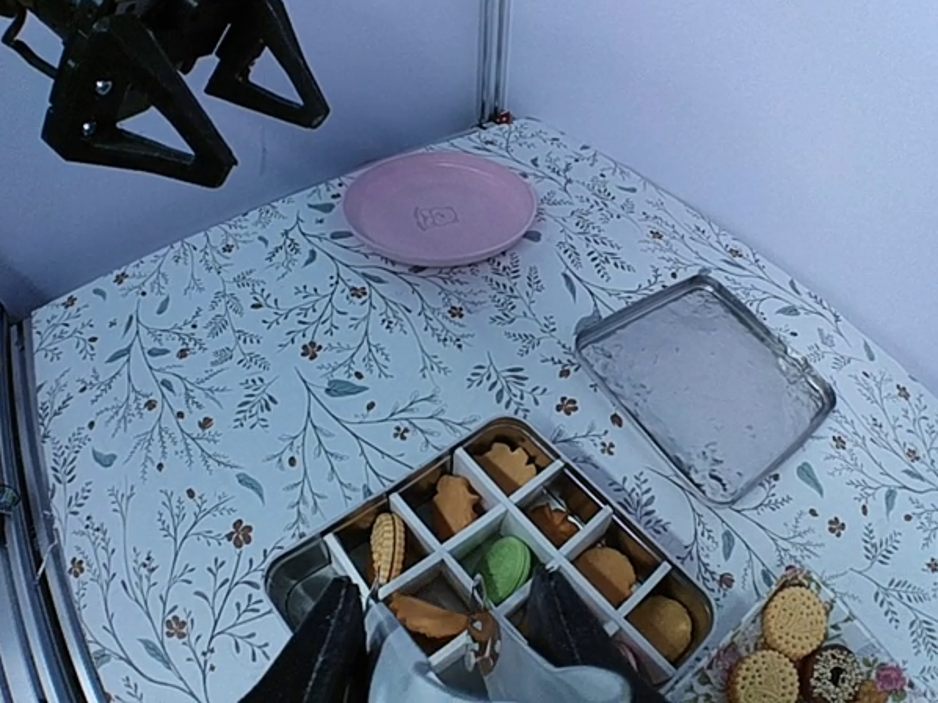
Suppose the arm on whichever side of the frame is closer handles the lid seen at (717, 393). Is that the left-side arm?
No
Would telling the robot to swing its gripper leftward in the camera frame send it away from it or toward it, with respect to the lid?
Away from it
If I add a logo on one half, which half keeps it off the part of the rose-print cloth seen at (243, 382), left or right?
Right
